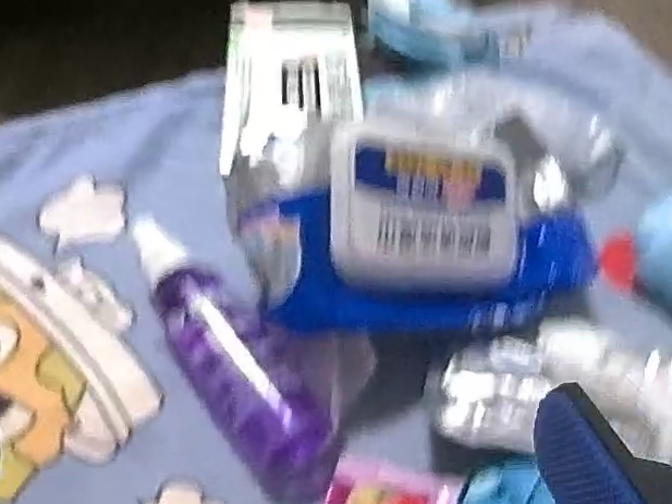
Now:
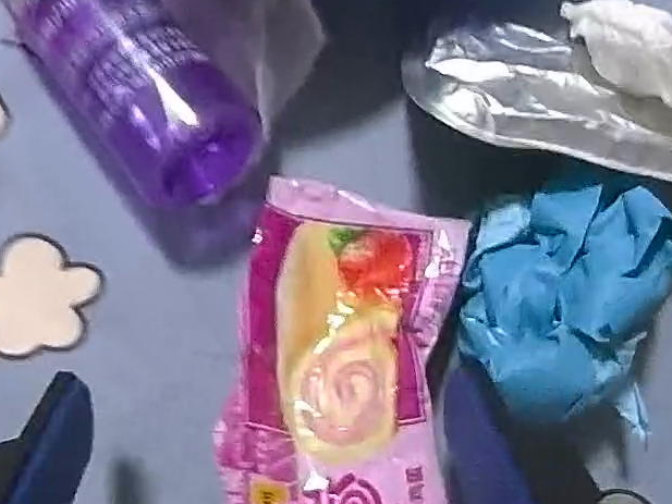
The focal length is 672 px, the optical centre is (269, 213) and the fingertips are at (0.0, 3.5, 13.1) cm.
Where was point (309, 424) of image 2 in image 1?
out of view
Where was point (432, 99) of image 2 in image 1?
[440, 411]
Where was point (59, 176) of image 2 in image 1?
[198, 443]
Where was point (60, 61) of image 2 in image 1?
[207, 376]
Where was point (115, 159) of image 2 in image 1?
[241, 442]
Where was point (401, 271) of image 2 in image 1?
out of view
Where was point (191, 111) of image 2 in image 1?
[291, 417]
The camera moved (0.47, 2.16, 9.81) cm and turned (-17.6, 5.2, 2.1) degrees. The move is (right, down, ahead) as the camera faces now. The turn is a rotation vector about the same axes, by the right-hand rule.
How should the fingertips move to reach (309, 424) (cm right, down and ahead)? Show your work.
In image 1: out of view, so can't triangulate
Depth by eye ≈ 12.4 cm
Right of the camera = (x − centre x) × depth / focal length = (309 − 269) × 12.4 / 672 = 0.7 cm
Down from the camera = (y − centre y) × depth / focal length = (424 − 213) × 12.4 / 672 = 3.9 cm
Offset = (right, down, depth) − fingertips = (0.7, 3.9, 12.4) − (0.0, 3.5, 13.1) = (0.7, 0.4, -0.7) cm
Between the fingers? yes
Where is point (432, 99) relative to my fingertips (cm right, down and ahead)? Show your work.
In image 1: (440, 411)
Lens distortion: too large to triangulate
Depth by eye ≈ 14.7 cm
Right of the camera ≈ 3.7 cm
Down from the camera ≈ -2.6 cm
Offset = (right, down, depth) − fingertips = (3.7, -2.6, 14.7) − (0.0, 3.5, 13.1) = (3.7, -6.1, 1.6) cm
Between the fingers? no
